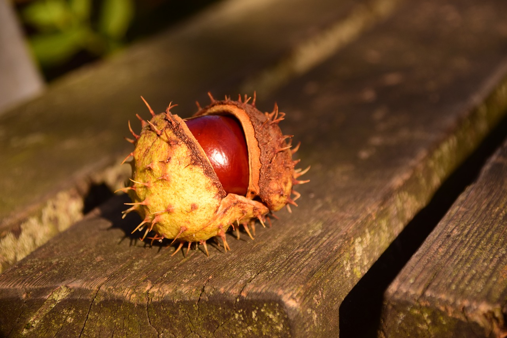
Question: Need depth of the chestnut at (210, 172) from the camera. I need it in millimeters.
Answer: 245 mm from the camera.

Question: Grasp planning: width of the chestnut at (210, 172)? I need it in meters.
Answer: Something like 0.055 m.

